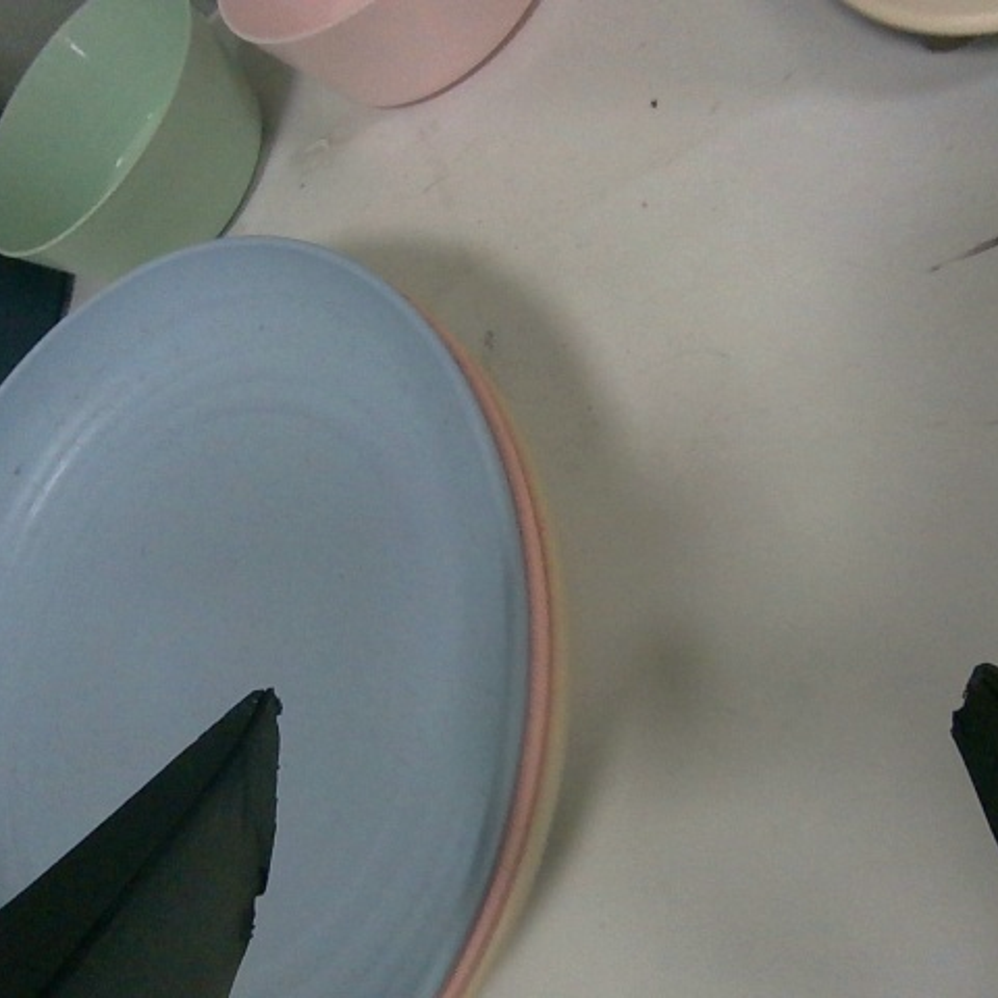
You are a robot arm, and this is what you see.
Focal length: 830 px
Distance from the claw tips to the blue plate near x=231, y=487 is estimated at 17.1 cm.
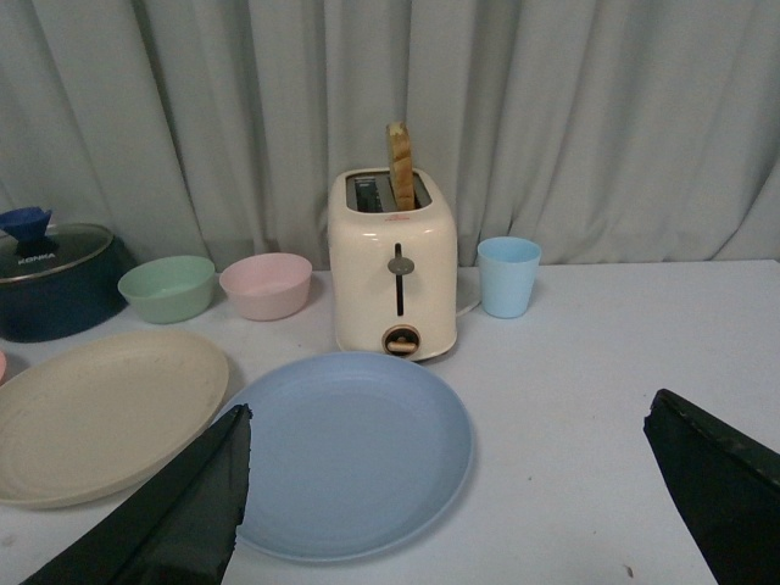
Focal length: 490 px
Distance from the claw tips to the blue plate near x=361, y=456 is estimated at 34.3 cm.
